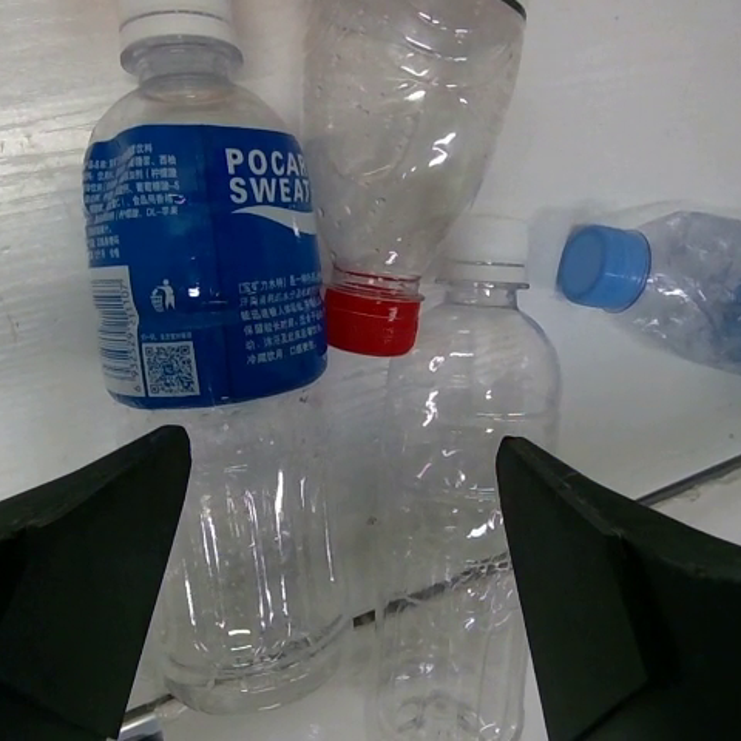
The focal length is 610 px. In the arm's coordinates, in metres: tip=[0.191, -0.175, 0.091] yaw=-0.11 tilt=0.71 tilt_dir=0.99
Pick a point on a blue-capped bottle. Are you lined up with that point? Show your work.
Blue-capped bottle: at (720, 286)
Spot straight below the gripper: (268, 368)
Error right in the image ≈ 0.212 m
Error up in the image ≈ 0.023 m
Image right, in the arm's axes = (cos(yaw), sin(yaw)) = (cos(-0.11), sin(-0.11)) = (0.994, -0.110)
Image up, in the arm's axes = (-sin(yaw), cos(yaw)) = (0.110, 0.994)
Move = error right × image right + error up × image up = 0.212 × (0.994, -0.110) + 0.023 × (0.110, 0.994) = (0.213, 0.000) m
New position = tip + move = (0.191, -0.175) + (0.213, 0.000) = (0.404, -0.175) m
Length of the move = √(0.213² + 0.000²) = 0.213 m
Lined up (within 0.02 m)? 0.213 ≥ 0.02, so no
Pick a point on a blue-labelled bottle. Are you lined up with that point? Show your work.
Blue-labelled bottle: at (204, 263)
Spot straight below the gripper: (268, 368)
Error right in the image ≈ -0.028 m
Error up in the image ≈ 0.042 m
Image right, in the arm's axes = (cos(yaw), sin(yaw)) = (cos(-0.11), sin(-0.11)) = (0.994, -0.110)
Image up, in the arm's axes = (-sin(yaw), cos(yaw)) = (0.110, 0.994)
Move = error right × image right + error up × image up = -0.028 × (0.994, -0.110) + 0.042 × (0.110, 0.994) = (-0.023, 0.045) m
New position = tip + move = (0.191, -0.175) + (-0.023, 0.045) = (0.168, -0.130) m
Length of the move = √((-0.023)² + 0.045²) = 0.051 m
Lined up (within 0.02 m)? 0.051 ≥ 0.02, so no
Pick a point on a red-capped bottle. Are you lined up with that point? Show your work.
Red-capped bottle: at (394, 141)
Spot straight below the gripper: (268, 368)
Error right in the image ≈ 0.029 m
Error up in the image ≈ 0.075 m
Image right, in the arm's axes = (cos(yaw), sin(yaw)) = (cos(-0.11), sin(-0.11)) = (0.994, -0.110)
Image up, in the arm's axes = (-sin(yaw), cos(yaw)) = (0.110, 0.994)
Move = error right × image right + error up × image up = 0.029 × (0.994, -0.110) + 0.075 × (0.110, 0.994) = (0.037, 0.071) m
New position = tip + move = (0.191, -0.175) + (0.037, 0.071) = (0.228, -0.104) m
Length of the move = √(0.037² + 0.071²) = 0.080 m
Lined up (within 0.02 m)? 0.080 ≥ 0.02, so no
